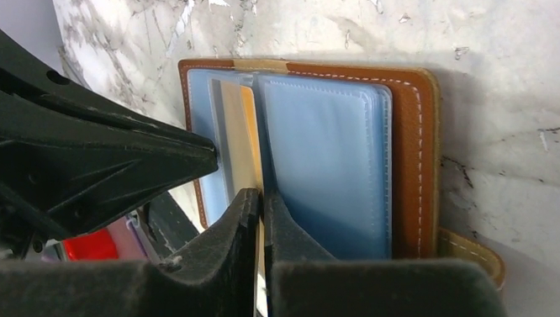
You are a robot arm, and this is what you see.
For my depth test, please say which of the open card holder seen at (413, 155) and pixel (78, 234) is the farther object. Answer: pixel (78, 234)
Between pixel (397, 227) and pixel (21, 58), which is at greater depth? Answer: pixel (21, 58)
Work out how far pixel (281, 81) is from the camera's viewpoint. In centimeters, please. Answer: 12.8
